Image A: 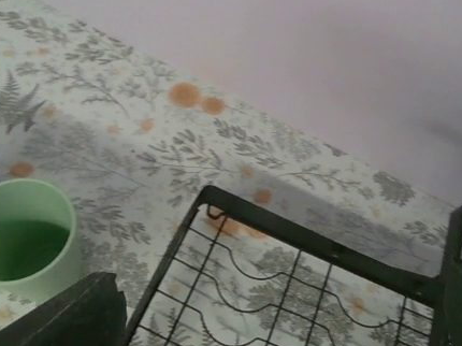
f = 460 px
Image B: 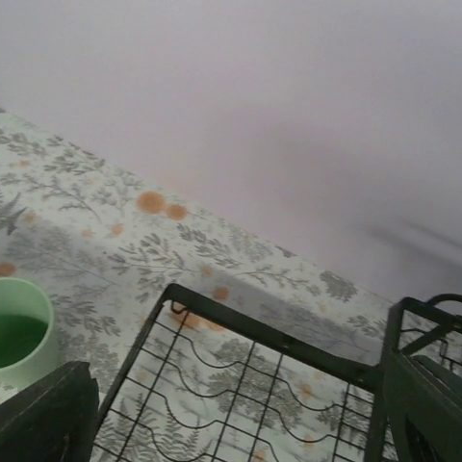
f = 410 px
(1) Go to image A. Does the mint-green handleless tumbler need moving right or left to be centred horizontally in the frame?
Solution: right
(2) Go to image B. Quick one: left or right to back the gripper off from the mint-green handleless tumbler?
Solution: right
